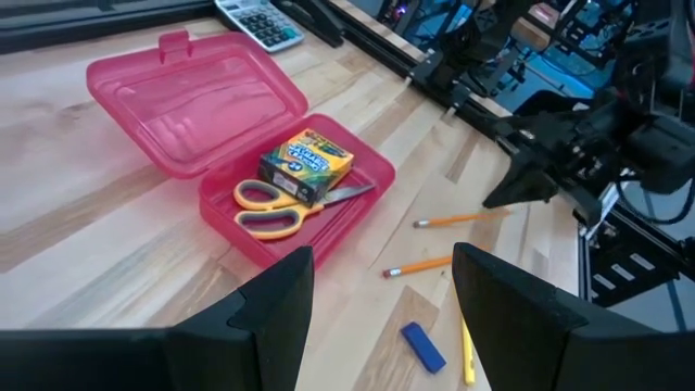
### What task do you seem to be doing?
I seem to be packing school supplies into a pink plastic box.

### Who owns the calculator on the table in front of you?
I can't tell from the photo.

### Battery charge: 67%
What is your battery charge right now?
It's 67%.

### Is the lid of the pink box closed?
No, it's open.

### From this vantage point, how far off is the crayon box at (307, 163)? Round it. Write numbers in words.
Thirty-nine centimetres.

